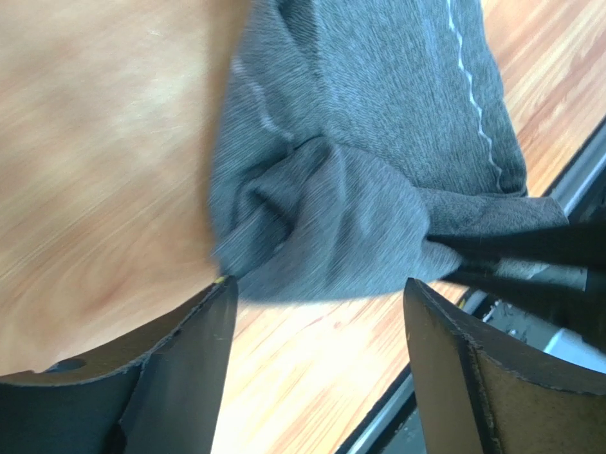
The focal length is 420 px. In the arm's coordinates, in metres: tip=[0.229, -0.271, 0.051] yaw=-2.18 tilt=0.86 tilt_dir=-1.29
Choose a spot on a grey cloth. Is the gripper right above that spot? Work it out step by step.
Grey cloth: pixel (369, 159)
Spot straight below the gripper: (294, 275)
Offset right in the image ≈ 0.050 m
Offset up in the image ≈ 0.042 m
Image right, in the arm's axes = (cos(yaw), sin(yaw)) = (cos(-2.18), sin(-2.18)) = (-0.572, -0.820)
Image up, in the arm's axes = (-sin(yaw), cos(yaw)) = (0.820, -0.572)
Move = offset right × image right + offset up × image up = 0.050 × (-0.572, -0.820) + 0.042 × (0.820, -0.572) = (0.006, -0.065) m
Goal = tip + move = (0.229, -0.271) + (0.006, -0.065) = (0.235, -0.336) m
Distance to move = √(0.006² + (-0.065)²) = 0.065 m
Lined up (within 0.02 m)? 0.065 ≥ 0.02, so no
